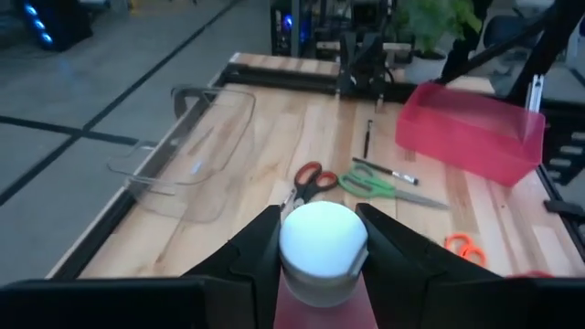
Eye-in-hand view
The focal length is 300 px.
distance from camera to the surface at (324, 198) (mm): 535
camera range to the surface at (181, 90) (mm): 715
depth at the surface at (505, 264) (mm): 443
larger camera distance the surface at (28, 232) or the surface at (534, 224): surface at (28, 232)
